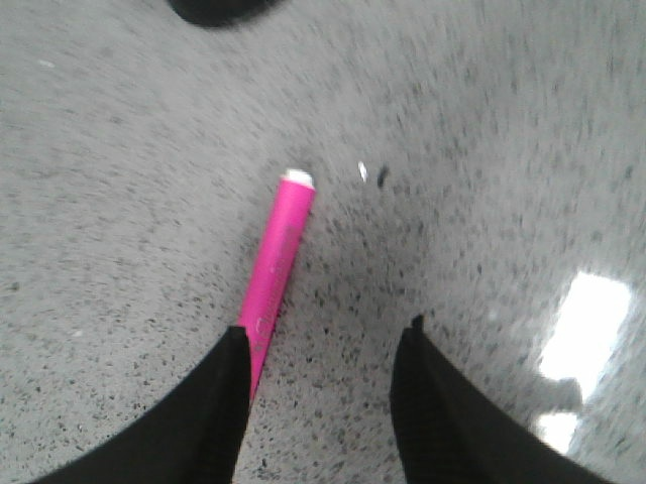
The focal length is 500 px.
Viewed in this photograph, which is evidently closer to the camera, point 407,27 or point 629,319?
point 629,319

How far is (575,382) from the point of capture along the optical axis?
18.0cm

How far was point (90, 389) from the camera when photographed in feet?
0.766

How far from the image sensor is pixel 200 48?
0.249 m

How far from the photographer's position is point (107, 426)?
22.8 centimetres

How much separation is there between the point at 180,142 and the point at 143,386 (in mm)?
115

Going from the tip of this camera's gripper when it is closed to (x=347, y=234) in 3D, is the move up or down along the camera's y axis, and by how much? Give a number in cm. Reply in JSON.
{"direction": "up", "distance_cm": 2.8}

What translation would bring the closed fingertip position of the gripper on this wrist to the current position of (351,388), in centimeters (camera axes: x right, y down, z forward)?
(1.2, 3.4, 8.5)

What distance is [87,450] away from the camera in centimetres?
22.9

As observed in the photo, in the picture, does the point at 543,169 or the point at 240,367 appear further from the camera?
the point at 543,169

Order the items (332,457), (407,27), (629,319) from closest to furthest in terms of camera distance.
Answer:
1. (629,319)
2. (332,457)
3. (407,27)

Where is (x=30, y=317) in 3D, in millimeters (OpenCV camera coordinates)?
(-145, 47, 249)

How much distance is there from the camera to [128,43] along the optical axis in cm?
26.2

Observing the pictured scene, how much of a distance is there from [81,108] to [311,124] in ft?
0.418

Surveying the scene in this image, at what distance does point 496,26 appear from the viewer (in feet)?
0.695

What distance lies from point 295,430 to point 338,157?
116 mm

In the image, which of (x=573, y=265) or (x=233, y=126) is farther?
(x=233, y=126)

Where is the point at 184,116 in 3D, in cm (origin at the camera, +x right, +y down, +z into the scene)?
(-6.8, -5.2, 24.5)

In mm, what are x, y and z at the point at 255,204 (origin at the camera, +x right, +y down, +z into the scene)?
(-31, -8, 227)

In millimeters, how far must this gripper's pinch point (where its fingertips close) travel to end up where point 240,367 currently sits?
24

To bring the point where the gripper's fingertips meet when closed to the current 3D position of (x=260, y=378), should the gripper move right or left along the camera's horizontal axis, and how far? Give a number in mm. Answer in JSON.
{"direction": "left", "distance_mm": 26}

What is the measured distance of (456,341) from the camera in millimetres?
193

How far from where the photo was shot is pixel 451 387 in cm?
8.7

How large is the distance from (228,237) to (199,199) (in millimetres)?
25

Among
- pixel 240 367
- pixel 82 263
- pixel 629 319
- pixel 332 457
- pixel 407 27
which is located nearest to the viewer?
pixel 240 367

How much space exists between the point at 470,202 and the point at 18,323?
0.737 feet

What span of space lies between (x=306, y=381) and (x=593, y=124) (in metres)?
0.153
